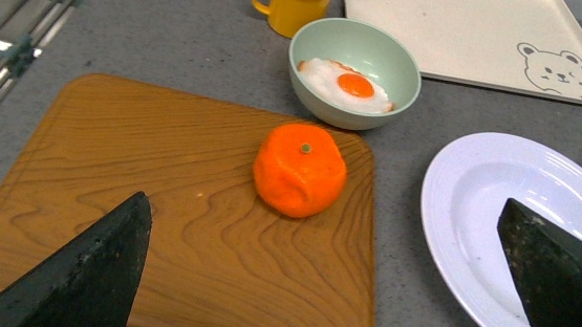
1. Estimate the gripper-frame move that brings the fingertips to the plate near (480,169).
Right by 181 millimeters; down by 165 millimeters; forward by 252 millimeters.
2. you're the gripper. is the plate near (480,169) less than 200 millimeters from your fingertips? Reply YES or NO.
NO.
